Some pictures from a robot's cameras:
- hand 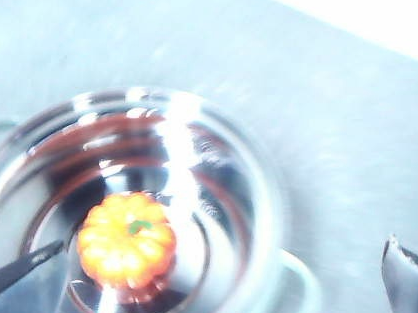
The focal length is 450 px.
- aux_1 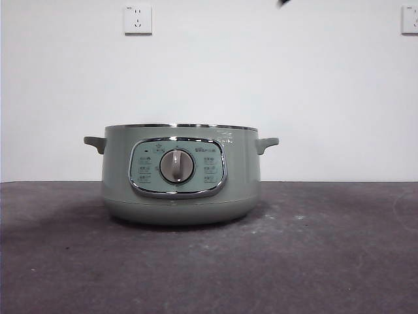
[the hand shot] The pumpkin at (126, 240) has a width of 8.2cm.
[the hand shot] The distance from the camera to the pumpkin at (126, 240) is 35.3cm.
